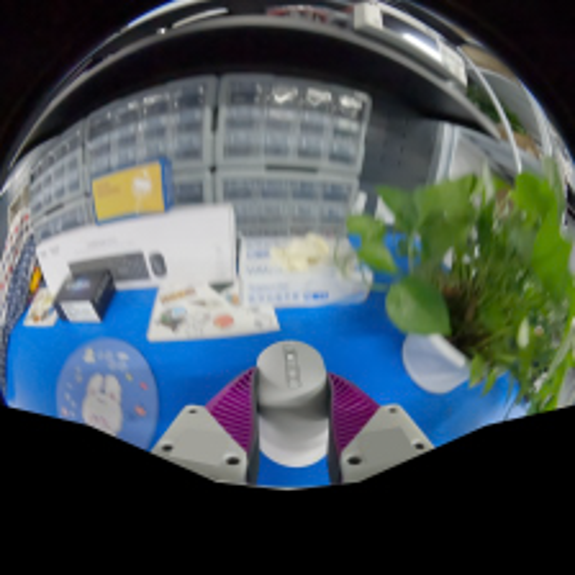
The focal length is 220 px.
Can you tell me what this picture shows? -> A gripper with purple ribbed fingers holds a grey and white cylindrical object over a blue table with boxes, a round mat with a bunny on it, a leafy green plant and clear storage drawers behind.
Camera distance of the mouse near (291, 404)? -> Its depth is about 11.7 cm.
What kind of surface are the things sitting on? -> They are sitting on a bright blue tabletop.
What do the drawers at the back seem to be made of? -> Clear plastic
